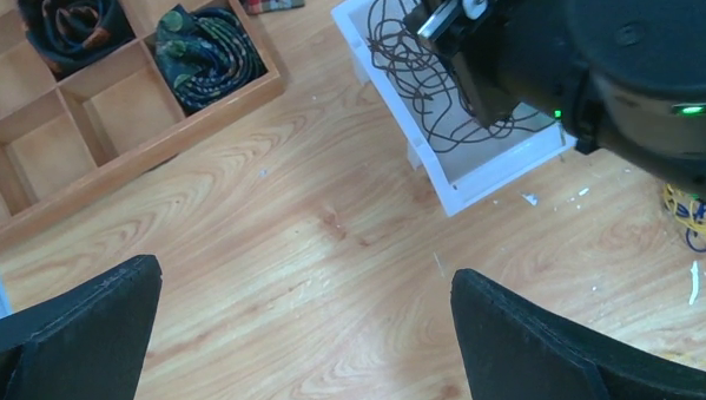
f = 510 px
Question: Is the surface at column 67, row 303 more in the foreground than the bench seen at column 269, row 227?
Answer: Yes.

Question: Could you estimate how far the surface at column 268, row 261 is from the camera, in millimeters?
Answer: It's about 454 mm away.

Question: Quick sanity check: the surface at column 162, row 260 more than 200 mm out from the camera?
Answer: Yes.

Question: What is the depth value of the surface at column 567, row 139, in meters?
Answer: The depth is 0.408 m.

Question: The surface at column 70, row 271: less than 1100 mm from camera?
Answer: Yes.

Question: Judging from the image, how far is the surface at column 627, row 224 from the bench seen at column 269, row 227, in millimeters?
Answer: Best guess: 299 mm.

